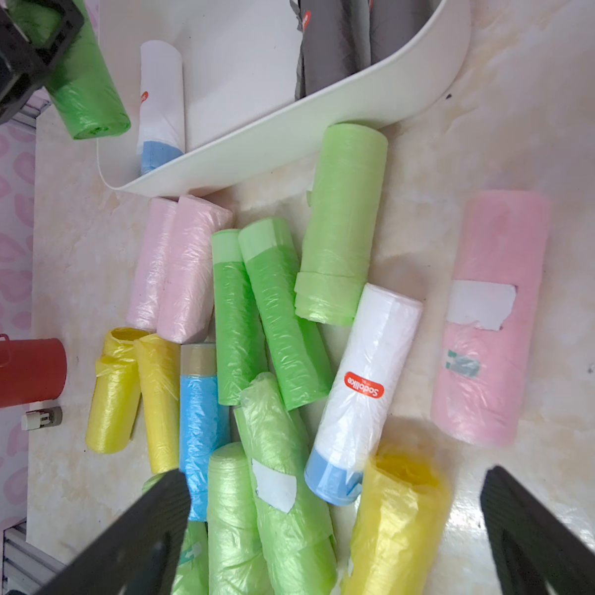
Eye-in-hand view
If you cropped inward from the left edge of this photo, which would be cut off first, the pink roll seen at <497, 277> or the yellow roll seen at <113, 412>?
the yellow roll
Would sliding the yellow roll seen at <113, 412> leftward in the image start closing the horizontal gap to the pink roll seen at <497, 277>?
no
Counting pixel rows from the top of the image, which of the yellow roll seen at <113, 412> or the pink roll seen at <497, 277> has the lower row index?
the pink roll
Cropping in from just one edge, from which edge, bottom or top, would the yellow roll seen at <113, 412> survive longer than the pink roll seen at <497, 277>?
top
